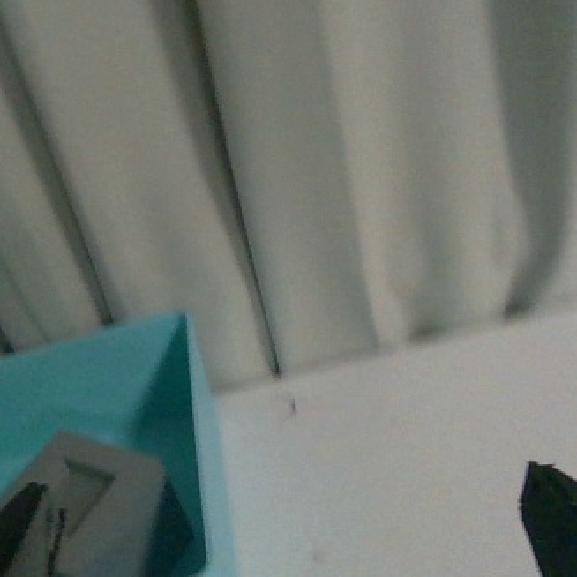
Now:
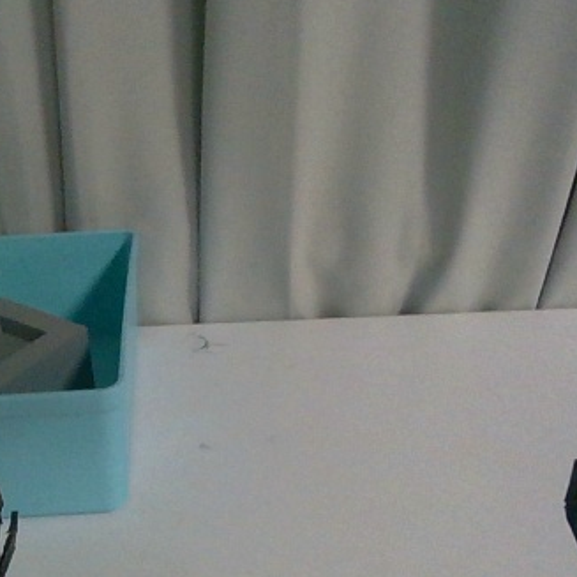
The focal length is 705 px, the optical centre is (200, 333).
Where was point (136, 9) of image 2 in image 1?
[127, 79]
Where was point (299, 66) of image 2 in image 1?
[334, 94]
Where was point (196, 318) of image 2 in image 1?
[276, 369]
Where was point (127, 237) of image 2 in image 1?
[180, 319]
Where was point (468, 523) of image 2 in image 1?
out of view
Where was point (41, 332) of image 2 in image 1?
[113, 476]
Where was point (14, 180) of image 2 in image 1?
[44, 288]
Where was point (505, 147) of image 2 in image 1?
out of view
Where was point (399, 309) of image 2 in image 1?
[504, 310]
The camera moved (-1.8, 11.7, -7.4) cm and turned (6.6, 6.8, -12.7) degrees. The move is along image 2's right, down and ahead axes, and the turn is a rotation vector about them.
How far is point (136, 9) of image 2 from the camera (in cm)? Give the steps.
Same point in image 1: (127, 79)
Lens distortion: small
Corrected for the turn = (127, 79) rotated by (-6.6, -6.8, 12.7) degrees = (94, 145)
Shift in y = 145 − 9 = 136 px
Pixels from centre = 145 − 333 = -188 px
Depth = (focal length × move down − pixels from centre × move ahead) ÷ shift = (705 × 11.7 − (-188) × (-7.4)) ÷ 136 = (8248.5 − 1391.2) ÷ 136 = 6857.3 ÷ 136 = 50.4 cm
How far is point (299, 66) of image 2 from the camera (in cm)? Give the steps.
Same point in image 1: (334, 94)
Lens distortion: small
Corrected for the turn = (334, 94) rotated by (-6.6, -6.8, 12.7) degrees = (285, 209)
Shift in y = 209 − 66 = 143 px
Pixels from centre = 209 − 333 = -124 px
Depth = (focal length × move down − pixels from centre × move ahead) ÷ shift = (705 × 11.7 − (-124) × (-7.4)) ÷ 143 = (8248.5 − 917.6) ÷ 143 = 7330.9 ÷ 143 = 51.3 cm
